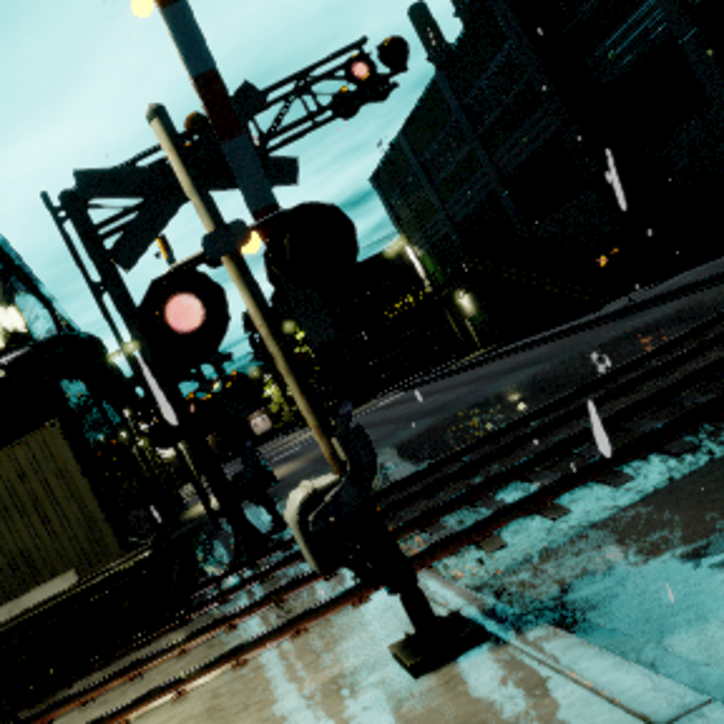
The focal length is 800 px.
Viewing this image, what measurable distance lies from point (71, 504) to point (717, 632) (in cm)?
1012

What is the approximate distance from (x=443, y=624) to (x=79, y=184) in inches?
193

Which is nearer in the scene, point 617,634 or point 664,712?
point 664,712

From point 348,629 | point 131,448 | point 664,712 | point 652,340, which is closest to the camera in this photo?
point 664,712

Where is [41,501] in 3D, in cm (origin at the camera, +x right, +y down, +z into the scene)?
(-550, 238, 1282)

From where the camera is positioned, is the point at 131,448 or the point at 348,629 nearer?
the point at 348,629

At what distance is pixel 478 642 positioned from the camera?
6611 mm

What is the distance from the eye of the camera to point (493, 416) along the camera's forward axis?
22905mm

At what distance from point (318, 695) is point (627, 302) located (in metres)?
30.8

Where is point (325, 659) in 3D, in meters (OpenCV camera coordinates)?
(-0.40, 3.00, 7.92)

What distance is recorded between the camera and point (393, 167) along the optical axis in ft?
192

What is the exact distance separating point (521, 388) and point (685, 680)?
2119cm

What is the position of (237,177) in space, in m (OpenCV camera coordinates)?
(-1.12, -1.56, 6.99)

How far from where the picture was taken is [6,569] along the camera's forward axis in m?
12.5

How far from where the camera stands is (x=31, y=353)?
16303 mm

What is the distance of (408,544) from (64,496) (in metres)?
5.84

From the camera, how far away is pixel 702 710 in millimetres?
4458

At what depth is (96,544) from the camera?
12901 mm

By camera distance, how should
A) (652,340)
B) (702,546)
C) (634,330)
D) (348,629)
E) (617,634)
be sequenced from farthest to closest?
(634,330) → (652,340) → (348,629) → (702,546) → (617,634)

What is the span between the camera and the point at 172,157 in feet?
22.5

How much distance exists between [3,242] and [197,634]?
15.0 m

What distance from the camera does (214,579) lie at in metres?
15.3
